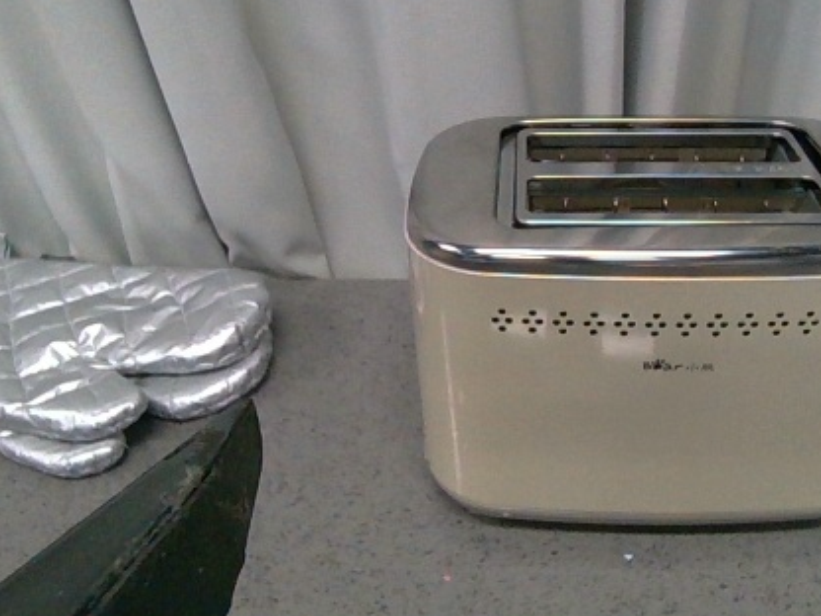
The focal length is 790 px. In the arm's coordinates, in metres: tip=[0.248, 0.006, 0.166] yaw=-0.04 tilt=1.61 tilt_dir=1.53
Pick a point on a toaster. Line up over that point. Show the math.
Toaster: at (679, 326)
Spot straight below the gripper: below the image
Gap right in the image ≈ 0.063 m
Gap up in the image ≈ 0.207 m
Image right, in the arm's axes = (cos(yaw), sin(yaw)) = (cos(-0.04), sin(-0.04)) = (0.999, -0.040)
Image up, in the arm's axes = (-sin(yaw), cos(yaw)) = (0.040, 0.999)
Move = gap right × image right + gap up × image up = 0.063 × (0.999, -0.040) + 0.207 × (0.040, 0.999) = (0.071, 0.204) m
Goal = tip + move = (0.248, 0.006) + (0.071, 0.204) = (0.319, 0.210) m
Length of the move = √(0.071² + 0.204²) = 0.216 m
Lined up before the move (within 0.02 m)? 0.216 ≥ 0.02, so no
